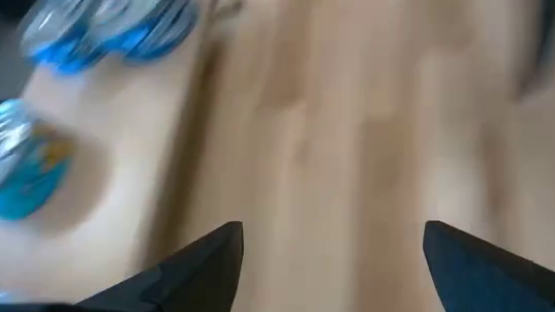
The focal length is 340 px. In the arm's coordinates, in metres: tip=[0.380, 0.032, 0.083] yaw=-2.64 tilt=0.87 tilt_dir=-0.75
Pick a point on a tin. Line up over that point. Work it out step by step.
Tin: at (23, 152)
Spot straight below the gripper: (383, 282)
Offset right in the picture ≈ -0.220 m
Offset up in the picture ≈ 0.084 m
Picture right, in the arm's axes = (cos(yaw), sin(yaw)) = (cos(-2.64), sin(-2.64)) = (-0.877, -0.481)
Picture up, in the arm's axes = (-sin(yaw), cos(yaw)) = (0.481, -0.877)
Move = offset right · picture right + offset up · picture up = -0.220 · (-0.877, -0.481) + 0.084 · (0.481, -0.877) = (0.233, 0.032) m
Target = tip + move = (0.380, 0.032) + (0.233, 0.032) = (0.613, 0.064) m
Length of the move = √(0.233² + 0.032²) = 0.235 m
Lined up before moving (within 0.02 m)? 0.235 ≥ 0.02, so no
